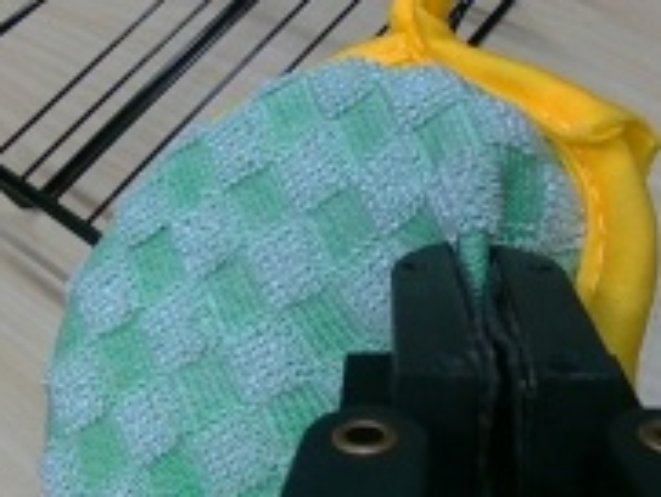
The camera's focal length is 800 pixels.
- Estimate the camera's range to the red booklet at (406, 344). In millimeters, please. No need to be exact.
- No red booklet in this image
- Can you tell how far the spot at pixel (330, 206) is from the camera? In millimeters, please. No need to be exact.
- Roughly 132 mm
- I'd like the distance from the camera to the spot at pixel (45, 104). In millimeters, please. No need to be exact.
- Roughly 361 mm
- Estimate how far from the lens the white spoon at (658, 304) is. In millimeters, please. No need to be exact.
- Not in view
